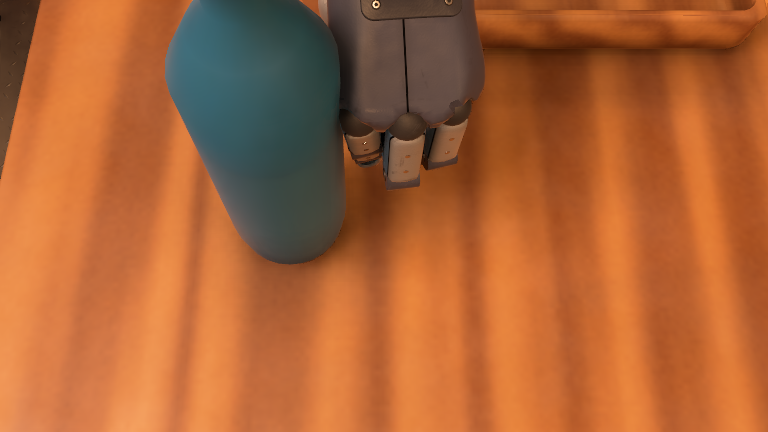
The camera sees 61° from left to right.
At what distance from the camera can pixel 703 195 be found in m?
0.34

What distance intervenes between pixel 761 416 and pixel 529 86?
0.20m

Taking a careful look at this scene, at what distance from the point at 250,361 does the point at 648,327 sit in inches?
7.51

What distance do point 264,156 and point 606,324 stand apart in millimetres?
192

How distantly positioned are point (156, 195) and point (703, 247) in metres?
0.28

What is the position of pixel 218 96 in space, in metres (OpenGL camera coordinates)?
(-0.049, 0.035, -0.191)

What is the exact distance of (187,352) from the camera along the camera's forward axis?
30.1 cm

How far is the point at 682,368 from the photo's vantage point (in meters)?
0.31

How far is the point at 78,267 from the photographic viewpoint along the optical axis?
31.5 centimetres

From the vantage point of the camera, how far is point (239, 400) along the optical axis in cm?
29.4

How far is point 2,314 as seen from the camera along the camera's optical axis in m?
0.30

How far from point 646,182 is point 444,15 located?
0.18 m

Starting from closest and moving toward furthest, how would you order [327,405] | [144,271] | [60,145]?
[327,405]
[144,271]
[60,145]

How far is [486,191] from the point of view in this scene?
1.109 ft

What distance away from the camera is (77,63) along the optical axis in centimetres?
36.0

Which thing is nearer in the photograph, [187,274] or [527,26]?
[187,274]

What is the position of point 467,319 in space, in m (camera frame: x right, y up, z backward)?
(0.040, -0.050, -0.312)

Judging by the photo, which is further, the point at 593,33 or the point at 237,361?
the point at 593,33

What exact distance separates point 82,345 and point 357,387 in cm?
12.9

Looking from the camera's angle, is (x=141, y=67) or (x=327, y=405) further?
(x=141, y=67)

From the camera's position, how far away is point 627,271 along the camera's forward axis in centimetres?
32.4

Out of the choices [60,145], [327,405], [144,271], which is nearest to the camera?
[327,405]

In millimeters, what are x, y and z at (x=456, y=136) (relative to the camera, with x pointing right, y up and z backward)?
(27, 30, -243)
